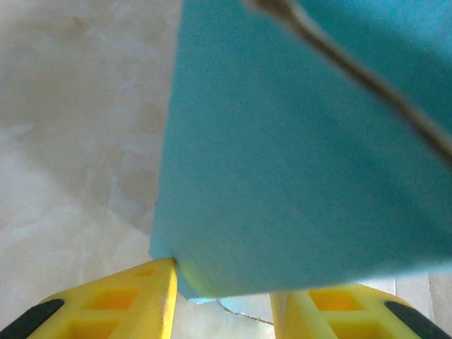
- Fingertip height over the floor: 5.1 cm
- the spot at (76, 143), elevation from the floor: 0.0 cm
